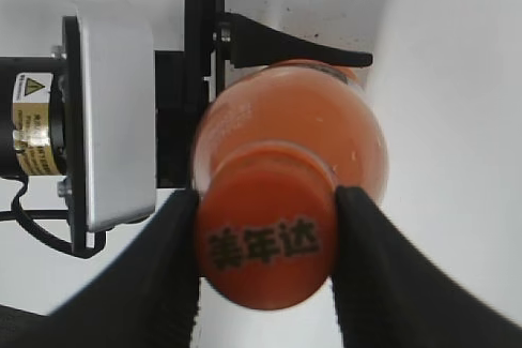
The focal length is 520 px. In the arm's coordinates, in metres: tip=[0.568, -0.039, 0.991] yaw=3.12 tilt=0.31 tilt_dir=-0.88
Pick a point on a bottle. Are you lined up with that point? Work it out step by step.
Bottle: pixel (347, 138)
Where the gripper would land: (269, 227)
Offset right in the image: about 0.017 m
Offset up in the image: about 0.016 m
Image right, in the arm's axes = (cos(yaw), sin(yaw)) = (cos(3.12), sin(3.12)) = (-1.000, 0.022)
Image up, in the arm's axes = (-sin(yaw), cos(yaw)) = (-0.022, -1.000)
Move = offset right * image right + offset up * image up = 0.017 * (-1.000, 0.022) + 0.016 * (-0.022, -1.000) = (-0.017, -0.016) m
Target = tip + move = (0.568, -0.039) + (-0.017, -0.016) = (0.551, -0.055) m
Length of the move = sqrt((-0.017)^2 + (-0.016)^2) = 0.023 m
Lined up (within 0.02 m)? 0.023 >= 0.02, so no
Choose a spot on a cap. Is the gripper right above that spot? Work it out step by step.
Cap: pixel (266, 239)
Where the gripper would land: (269, 227)
Offset right in the image: about 0.004 m
Offset up in the image: about 0.007 m (as if seen from straight overhead; perspective puts the point's pixel below the landing spot)
Image right, in the arm's axes = (cos(yaw), sin(yaw)) = (cos(3.12), sin(3.12)) = (-1.000, 0.022)
Image up, in the arm's axes = (-sin(yaw), cos(yaw)) = (-0.022, -1.000)
Move = offset right * image right + offset up * image up = 0.004 * (-1.000, 0.022) + 0.007 * (-0.022, -1.000) = (-0.004, -0.007) m
Target = tip + move = (0.568, -0.039) + (-0.004, -0.007) = (0.564, -0.046) m
Length of the move = sqrt((-0.004)^2 + (-0.007)^2) = 0.008 m
Lined up (within 0.02 m)? 0.008 < 0.02, so yes
